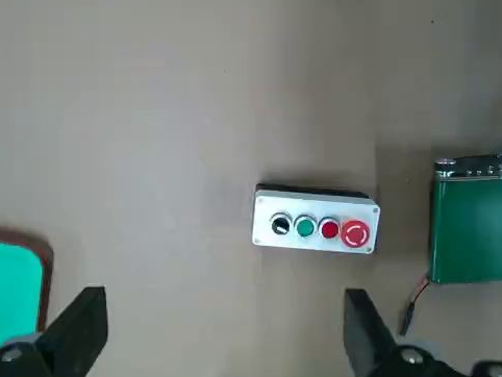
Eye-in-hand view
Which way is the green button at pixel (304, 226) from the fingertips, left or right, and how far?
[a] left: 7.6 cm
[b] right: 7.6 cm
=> [b]
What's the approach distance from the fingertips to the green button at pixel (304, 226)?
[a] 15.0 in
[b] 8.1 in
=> [a]
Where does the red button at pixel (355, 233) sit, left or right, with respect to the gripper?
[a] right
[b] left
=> [a]
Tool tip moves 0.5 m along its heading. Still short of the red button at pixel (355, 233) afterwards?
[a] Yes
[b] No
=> [b]
